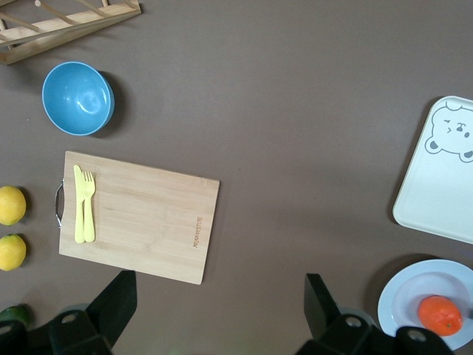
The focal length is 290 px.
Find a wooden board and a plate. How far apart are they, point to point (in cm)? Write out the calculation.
Wooden board: pixel (153, 212), depth ≈ 61.0 cm
Plate: pixel (447, 279), depth ≈ 59.7 cm
Offset across the image ≈ 63.6 cm
Depth offset = 61.0 − 59.7 = 1.3 cm
Total distance = √(offset across the image² + depth offset²) = √(63.6² + 1.3²) = 63.6 cm
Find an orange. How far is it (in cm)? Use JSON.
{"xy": [439, 314], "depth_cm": 57.0}
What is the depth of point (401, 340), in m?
0.095
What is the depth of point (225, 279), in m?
0.639
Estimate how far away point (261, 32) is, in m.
0.542
